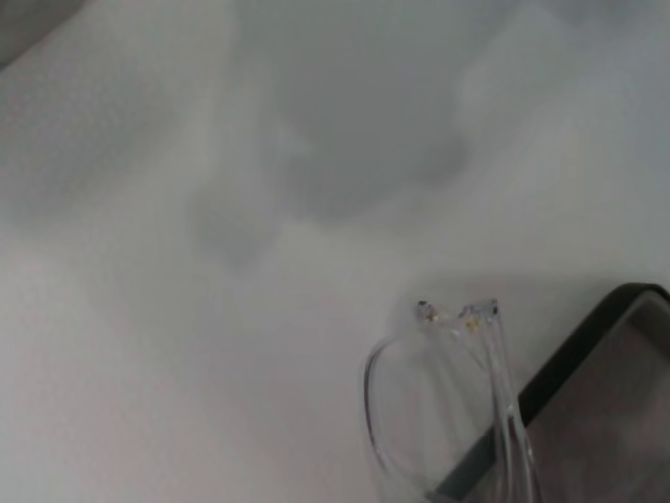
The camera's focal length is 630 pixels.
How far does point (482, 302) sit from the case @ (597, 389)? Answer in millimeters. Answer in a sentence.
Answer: Going straight from the case @ (597, 389) to point (482, 302) covers 53 millimeters.
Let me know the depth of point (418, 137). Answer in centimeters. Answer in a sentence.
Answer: From the lens, point (418, 137) is about 22.6 centimeters away.
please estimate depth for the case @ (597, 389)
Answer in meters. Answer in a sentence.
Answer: From the lens, the case @ (597, 389) is about 0.234 meters away.
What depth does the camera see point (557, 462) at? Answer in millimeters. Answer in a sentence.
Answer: From the viewpoint of this photo, point (557, 462) is 232 millimeters away.
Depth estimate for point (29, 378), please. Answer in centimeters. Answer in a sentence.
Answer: From the viewpoint of this photo, point (29, 378) is 20.5 centimeters away.
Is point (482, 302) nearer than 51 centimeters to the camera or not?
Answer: yes
